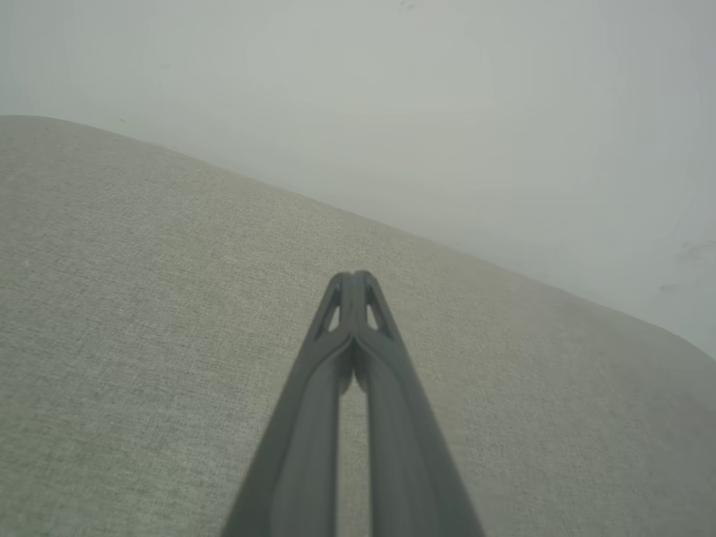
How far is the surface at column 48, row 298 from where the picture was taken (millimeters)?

The distance from the camera to the surface at column 48, row 298 is 212 mm.

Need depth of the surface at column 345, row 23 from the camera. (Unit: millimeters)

Relative to the camera, the surface at column 345, row 23 sits at a depth of 519 mm.

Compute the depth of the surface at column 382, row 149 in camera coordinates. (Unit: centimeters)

The distance from the camera to the surface at column 382, row 149 is 61.5 cm.

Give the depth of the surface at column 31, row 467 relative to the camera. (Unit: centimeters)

Measured from the camera, the surface at column 31, row 467 is 15.4 cm away.

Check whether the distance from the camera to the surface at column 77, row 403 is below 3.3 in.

nope

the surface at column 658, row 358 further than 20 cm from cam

yep

